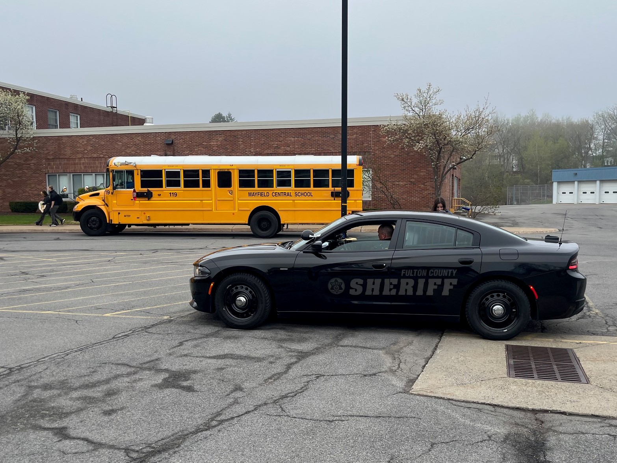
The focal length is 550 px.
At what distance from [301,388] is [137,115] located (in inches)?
2184

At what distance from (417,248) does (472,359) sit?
1473 millimetres

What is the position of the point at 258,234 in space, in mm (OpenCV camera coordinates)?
(-1804, 100, 19938)

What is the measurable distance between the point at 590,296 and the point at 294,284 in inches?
201

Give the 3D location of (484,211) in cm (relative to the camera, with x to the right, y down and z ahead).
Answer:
(900, -105, 2819)

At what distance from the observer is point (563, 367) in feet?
17.2

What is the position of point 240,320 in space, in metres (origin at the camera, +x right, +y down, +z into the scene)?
(-0.83, 1.08, 6.69)

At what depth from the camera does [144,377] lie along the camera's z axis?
5.02m

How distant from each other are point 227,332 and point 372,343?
175 cm

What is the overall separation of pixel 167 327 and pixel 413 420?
3.81 m

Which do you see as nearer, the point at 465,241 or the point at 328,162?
the point at 465,241

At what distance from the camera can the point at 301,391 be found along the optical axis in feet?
15.2

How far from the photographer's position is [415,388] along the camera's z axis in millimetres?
4723

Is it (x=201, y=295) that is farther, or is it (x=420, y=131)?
(x=420, y=131)

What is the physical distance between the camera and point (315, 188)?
1989 cm

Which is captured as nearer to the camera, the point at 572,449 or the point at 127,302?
the point at 572,449

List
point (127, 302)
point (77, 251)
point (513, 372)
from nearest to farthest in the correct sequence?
1. point (513, 372)
2. point (127, 302)
3. point (77, 251)

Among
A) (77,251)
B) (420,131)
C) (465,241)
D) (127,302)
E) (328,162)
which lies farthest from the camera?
(420,131)

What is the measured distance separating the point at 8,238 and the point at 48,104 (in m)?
27.8

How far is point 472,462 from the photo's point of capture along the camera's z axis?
3428 millimetres

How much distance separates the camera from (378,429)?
12.8ft

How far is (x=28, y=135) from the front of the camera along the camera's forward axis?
31.0 metres

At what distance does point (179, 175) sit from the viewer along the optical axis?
20172 mm
